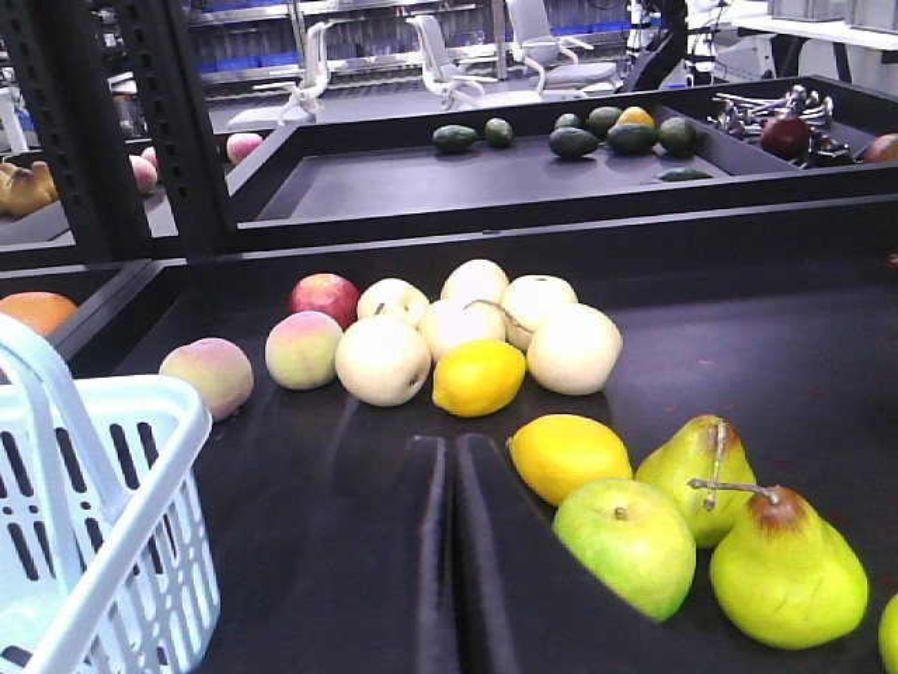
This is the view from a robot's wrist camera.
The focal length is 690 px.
Question: How wide should I open the fingers to get around the lemon at column 479, row 375? Report lengths in inches. Just the number.
Answer: 3.1

Question: Tell me how far it is between the lemon at column 479, row 375 and the basket at column 110, row 589. Report lengths in inches. Just the number.
Answer: 14.0

Question: Which one is deeper in the image, the lemon at column 479, row 375 or the basket at column 110, row 589?
Answer: lemon

